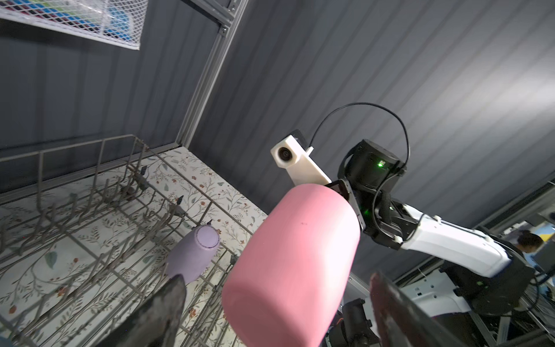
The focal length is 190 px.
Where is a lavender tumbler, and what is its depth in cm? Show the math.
Location: (189, 257)
Opposite edges: (179, 242), (207, 266)
Size in pixels = sqrt((207 - 179)^2 + (266 - 242)^2) = 37 px
Real size: about 7.0 cm
Depth = focal length * real size / size in pixels = 190 * 7.0 / 37 = 35.9 cm
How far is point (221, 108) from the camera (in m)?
0.731
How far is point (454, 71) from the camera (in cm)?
51.9
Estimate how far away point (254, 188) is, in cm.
80.5
